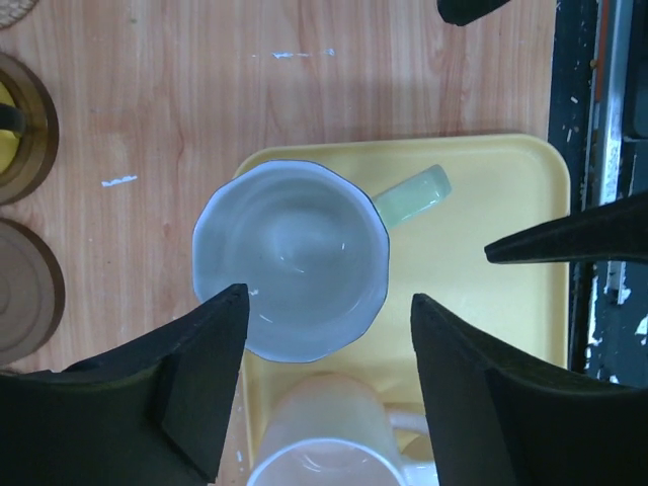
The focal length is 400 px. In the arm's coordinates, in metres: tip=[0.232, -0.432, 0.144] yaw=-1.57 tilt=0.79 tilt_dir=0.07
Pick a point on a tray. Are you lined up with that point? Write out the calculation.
Tray: at (506, 193)
Going straight down, the gripper lands at: (336, 277)
Gap right in the image ~ 0.108 m
Gap up in the image ~ 0.047 m
Image right, in the arm's axes = (cos(yaw), sin(yaw)) = (cos(-1.57), sin(-1.57)) = (0.001, -1.000)
Image up, in the arm's axes = (-sin(yaw), cos(yaw)) = (1.000, 0.001)
Move = gap right * image right + gap up * image up = 0.108 * (0.001, -1.000) + 0.047 * (1.000, 0.001) = (0.047, -0.108) m
New position = tip + move = (0.232, -0.432) + (0.047, -0.108) = (0.279, -0.540) m
Length of the move = sqrt(0.047**2 + (-0.108)**2) = 0.118 m
Lined up (within 0.02 m)? 0.118 >= 0.02, so no
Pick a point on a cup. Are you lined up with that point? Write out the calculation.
Cup: at (291, 261)
Going straight down, the gripper lands at: (336, 277)
Gap right in the image ~ -0.023 m
Gap up in the image ~ 0.006 m
Image right, in the arm's axes = (cos(yaw), sin(yaw)) = (cos(-1.57), sin(-1.57)) = (0.001, -1.000)
Image up, in the arm's axes = (-sin(yaw), cos(yaw)) = (1.000, 0.001)
Move = gap right * image right + gap up * image up = -0.023 * (0.001, -1.000) + 0.006 * (1.000, 0.001) = (0.006, 0.023) m
New position = tip + move = (0.232, -0.432) + (0.006, 0.023) = (0.238, -0.409) m
Length of the move = sqrt(0.006**2 + 0.023**2) = 0.024 m
Lined up (within 0.02 m)? 0.024 >= 0.02, so no
